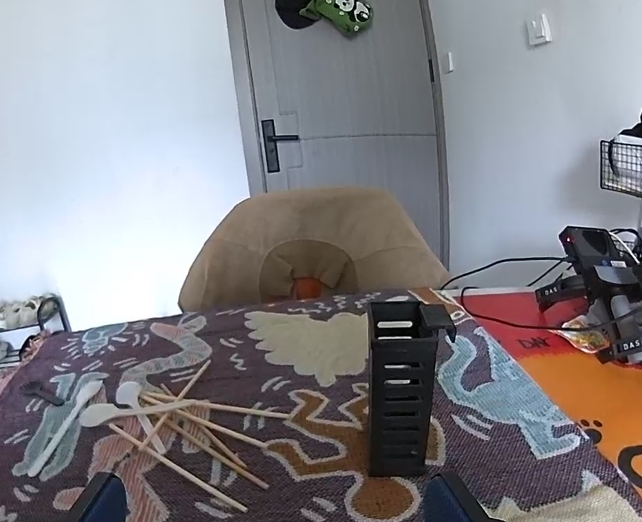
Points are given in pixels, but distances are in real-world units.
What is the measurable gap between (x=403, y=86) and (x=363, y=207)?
1.174m

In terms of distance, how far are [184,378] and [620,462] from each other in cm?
48.8

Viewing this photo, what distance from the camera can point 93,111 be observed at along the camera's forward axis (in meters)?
1.662

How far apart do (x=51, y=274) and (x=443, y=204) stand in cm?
189.3

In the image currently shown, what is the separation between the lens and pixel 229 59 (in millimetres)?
1687

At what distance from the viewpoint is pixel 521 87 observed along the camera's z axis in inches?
45.52

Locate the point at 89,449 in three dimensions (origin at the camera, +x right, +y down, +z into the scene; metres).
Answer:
(-0.231, 0.179, 0.353)

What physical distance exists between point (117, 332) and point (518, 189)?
1.215 m

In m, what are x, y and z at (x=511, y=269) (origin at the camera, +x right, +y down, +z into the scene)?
(0.654, 0.001, 1.386)

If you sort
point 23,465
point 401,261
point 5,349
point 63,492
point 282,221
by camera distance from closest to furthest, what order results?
point 63,492 → point 23,465 → point 401,261 → point 282,221 → point 5,349

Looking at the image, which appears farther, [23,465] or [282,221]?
[282,221]

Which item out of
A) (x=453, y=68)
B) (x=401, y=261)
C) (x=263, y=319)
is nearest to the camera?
(x=263, y=319)

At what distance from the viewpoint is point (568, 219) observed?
1.026 m

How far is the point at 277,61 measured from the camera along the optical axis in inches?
67.50

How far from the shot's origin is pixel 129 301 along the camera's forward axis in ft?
6.273

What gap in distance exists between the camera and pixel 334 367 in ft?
1.603

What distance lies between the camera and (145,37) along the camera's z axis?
1611 millimetres

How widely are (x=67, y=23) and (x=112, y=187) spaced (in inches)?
34.30

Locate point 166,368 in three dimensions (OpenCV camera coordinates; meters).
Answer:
(-0.197, 0.133, 0.512)

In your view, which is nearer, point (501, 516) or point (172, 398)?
point (501, 516)

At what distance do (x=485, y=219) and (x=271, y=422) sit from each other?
4.555 feet

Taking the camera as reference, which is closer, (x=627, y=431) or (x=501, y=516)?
(x=501, y=516)

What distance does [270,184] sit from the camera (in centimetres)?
184.9
